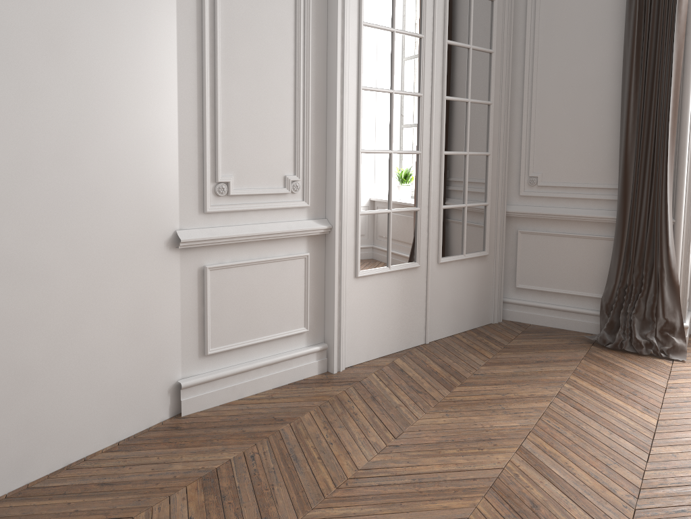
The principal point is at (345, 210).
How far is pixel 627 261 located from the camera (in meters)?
3.71

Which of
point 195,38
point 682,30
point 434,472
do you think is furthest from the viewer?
point 682,30

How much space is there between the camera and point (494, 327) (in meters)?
4.05

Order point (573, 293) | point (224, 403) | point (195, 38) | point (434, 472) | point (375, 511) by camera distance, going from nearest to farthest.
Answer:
1. point (375, 511)
2. point (434, 472)
3. point (195, 38)
4. point (224, 403)
5. point (573, 293)

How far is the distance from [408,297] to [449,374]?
549 mm

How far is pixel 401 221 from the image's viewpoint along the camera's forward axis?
11.3 ft

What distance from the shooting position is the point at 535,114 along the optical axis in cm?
406

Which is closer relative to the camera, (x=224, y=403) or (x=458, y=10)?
(x=224, y=403)

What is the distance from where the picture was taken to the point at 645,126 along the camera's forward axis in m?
3.63

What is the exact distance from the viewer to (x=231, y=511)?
1921 mm

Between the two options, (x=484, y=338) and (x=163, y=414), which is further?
(x=484, y=338)

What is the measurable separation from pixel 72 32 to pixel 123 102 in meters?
0.31

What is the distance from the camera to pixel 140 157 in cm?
238

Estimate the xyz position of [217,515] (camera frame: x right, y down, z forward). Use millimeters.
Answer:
(-407, 969, 1898)

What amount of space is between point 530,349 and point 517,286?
2.22 feet

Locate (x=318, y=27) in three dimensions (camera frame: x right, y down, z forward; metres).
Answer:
(-0.13, -0.92, 3.00)

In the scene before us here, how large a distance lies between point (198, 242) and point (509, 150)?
245cm

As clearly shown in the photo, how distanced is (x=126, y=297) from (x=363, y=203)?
1.35 m

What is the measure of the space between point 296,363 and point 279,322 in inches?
9.7

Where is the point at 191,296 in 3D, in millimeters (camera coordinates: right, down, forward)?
(-683, 377, 2641)

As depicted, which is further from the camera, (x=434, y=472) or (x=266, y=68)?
(x=266, y=68)

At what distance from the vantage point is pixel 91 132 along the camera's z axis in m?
2.19

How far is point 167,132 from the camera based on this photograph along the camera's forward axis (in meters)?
2.49
